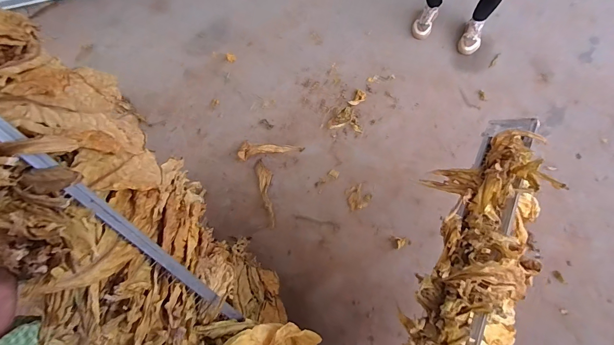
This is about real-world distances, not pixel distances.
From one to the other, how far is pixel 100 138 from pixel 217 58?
137.3 cm

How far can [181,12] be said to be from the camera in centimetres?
182.0

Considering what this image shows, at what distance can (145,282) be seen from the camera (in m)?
0.414

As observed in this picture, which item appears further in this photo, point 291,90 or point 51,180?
point 291,90

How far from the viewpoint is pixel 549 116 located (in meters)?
1.450

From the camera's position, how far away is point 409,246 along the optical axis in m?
1.254

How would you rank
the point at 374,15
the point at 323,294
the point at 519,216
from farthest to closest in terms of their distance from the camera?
the point at 374,15 > the point at 323,294 > the point at 519,216

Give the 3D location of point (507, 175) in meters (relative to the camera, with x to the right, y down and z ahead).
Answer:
(0.381, 0.005, 0.608)

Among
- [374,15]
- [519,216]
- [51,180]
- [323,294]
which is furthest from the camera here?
[374,15]

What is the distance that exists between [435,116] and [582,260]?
0.791m

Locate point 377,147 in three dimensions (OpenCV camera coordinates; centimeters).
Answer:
(31.8, -11.1, 143.8)

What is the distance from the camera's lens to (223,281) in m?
0.666

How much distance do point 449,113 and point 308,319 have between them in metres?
1.103

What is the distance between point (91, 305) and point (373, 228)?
108.1 cm

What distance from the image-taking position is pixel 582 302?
3.752 feet

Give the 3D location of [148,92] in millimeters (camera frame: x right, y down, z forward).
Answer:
(-783, -395, 1577)

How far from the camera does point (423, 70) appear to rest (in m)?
1.595

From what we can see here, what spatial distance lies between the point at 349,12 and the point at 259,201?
1223 mm

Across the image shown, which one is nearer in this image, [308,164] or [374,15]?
[308,164]

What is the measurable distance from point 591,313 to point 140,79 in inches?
83.77

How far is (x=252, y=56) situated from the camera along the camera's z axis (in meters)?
1.674

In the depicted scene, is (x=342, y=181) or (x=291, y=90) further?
(x=291, y=90)

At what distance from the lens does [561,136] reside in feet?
4.715
